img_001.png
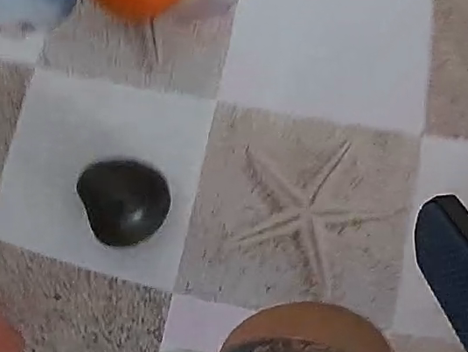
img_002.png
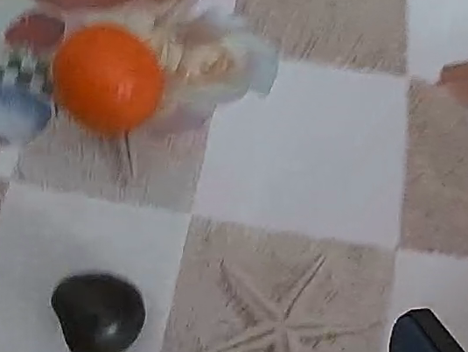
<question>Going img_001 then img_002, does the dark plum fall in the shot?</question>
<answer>yes</answer>
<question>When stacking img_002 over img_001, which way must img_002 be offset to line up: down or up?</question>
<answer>up</answer>
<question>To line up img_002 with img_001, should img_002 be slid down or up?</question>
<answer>up</answer>
